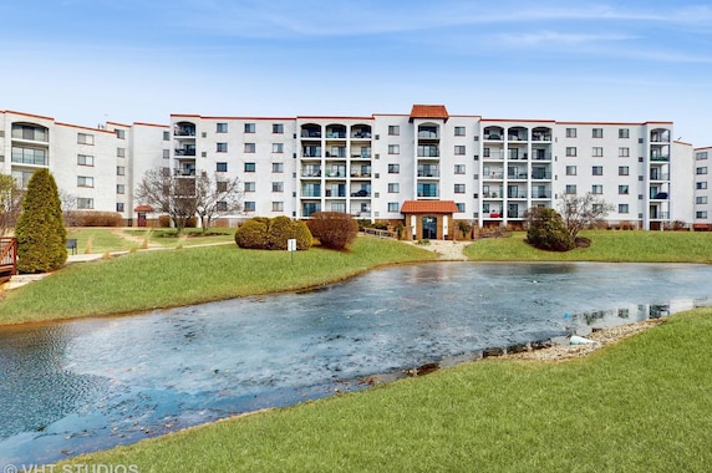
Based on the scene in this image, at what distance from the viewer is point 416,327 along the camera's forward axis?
14815 millimetres

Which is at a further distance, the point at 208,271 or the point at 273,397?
the point at 208,271

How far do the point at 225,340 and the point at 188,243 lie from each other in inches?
1008

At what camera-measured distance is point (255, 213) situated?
197ft

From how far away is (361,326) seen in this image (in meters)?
15.1

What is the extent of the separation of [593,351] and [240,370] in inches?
326

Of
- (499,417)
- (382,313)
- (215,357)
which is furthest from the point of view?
(382,313)

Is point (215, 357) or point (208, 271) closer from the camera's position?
point (215, 357)

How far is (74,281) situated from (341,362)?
14.8 m

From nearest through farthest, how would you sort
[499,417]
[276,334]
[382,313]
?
[499,417]
[276,334]
[382,313]

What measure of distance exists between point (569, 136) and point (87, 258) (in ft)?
195

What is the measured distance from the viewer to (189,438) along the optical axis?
6674mm

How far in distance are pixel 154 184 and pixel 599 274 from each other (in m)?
41.5

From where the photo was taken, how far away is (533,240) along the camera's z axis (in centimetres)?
4455

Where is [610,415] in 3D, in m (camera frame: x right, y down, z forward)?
(3.61, 2.54, 6.46)

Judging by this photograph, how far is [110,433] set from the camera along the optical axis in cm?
763

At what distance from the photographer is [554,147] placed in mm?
61558

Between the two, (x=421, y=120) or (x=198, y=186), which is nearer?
(x=198, y=186)

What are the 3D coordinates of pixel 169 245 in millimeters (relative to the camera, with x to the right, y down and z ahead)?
(-14393, 711, 35344)

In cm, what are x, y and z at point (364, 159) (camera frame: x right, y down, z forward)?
(106, -1006, 5966)

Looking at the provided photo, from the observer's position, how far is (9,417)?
26.9 feet

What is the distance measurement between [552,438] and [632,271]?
100 ft

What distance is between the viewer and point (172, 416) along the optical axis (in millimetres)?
8289
